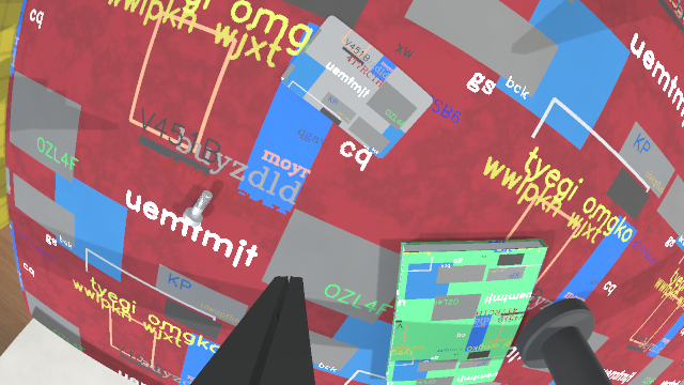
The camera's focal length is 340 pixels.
Give the distance from the end effector fingertips to the card.

5.4 in

So is the book left of the fingers, or right of them?

right

Would you say the bolt is less than 8 in from the gripper's fingertips?

yep

How much more must the gripper move forward for its fingers to be level with the book?

4.4 in

